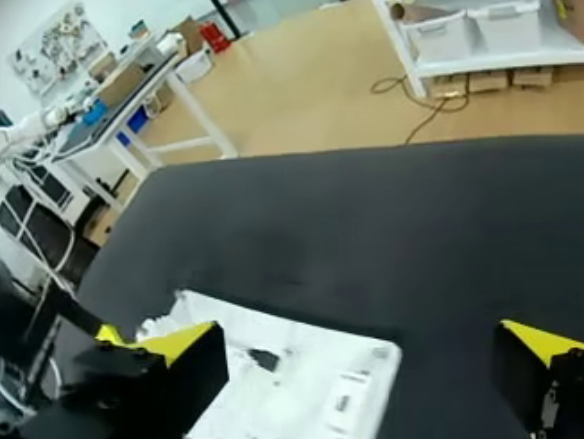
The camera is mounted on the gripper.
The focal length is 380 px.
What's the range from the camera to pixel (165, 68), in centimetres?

around 170.4 cm

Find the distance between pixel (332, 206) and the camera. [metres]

around 0.415 m

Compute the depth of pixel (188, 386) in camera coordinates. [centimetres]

around 8.7 cm

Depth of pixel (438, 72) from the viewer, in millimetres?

around 1437 mm

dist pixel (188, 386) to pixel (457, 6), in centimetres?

around 158.3 cm

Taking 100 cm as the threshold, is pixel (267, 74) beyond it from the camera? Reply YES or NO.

YES

